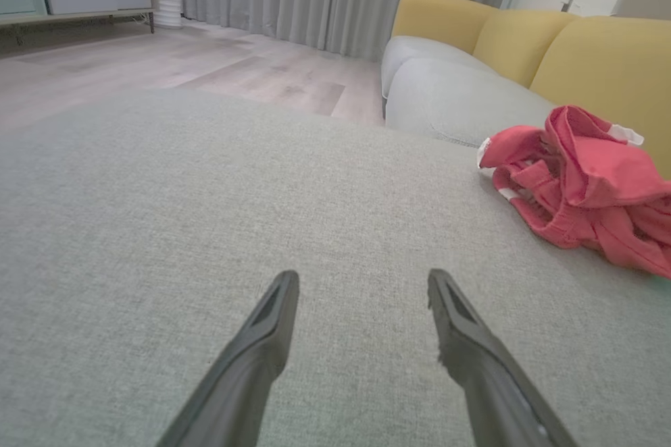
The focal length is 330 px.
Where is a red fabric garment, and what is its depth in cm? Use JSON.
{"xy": [579, 180], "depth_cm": 22.6}
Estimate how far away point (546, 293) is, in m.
0.215
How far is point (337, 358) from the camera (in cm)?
15.9
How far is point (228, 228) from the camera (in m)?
0.205
